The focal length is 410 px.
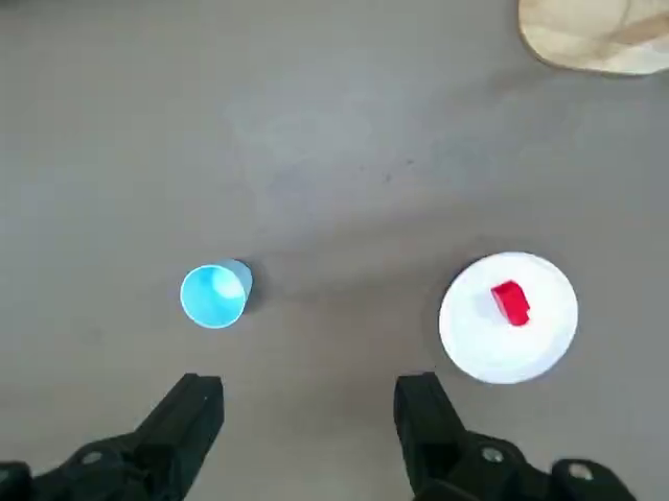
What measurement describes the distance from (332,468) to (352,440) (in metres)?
0.055

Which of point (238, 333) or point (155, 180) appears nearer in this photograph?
point (155, 180)

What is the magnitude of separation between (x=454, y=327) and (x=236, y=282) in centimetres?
29.9

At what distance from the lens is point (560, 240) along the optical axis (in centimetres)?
53.6

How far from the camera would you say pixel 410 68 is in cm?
49.9

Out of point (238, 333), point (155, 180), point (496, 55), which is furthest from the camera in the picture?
point (238, 333)

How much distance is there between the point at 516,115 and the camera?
0.508 metres

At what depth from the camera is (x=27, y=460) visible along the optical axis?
0.610 m

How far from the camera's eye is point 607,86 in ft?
1.640

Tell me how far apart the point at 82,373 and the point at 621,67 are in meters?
0.830

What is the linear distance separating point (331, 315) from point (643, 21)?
1.738 ft

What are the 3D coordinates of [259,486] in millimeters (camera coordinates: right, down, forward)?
(-119, 356, 614)

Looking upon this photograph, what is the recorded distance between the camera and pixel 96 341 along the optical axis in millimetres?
573

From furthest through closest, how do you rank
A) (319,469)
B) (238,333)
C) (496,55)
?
1. (319,469)
2. (238,333)
3. (496,55)

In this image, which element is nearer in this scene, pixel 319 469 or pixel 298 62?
pixel 298 62

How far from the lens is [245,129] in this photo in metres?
0.515

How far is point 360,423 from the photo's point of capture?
0.591 metres

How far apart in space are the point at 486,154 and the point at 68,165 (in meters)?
0.545

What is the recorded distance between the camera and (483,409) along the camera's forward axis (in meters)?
0.583

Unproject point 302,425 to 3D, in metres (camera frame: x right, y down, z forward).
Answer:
(-0.052, 0.251, 0.593)

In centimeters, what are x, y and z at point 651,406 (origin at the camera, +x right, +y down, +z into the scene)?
(45.4, 22.0, 58.0)

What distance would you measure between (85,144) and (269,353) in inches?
14.55
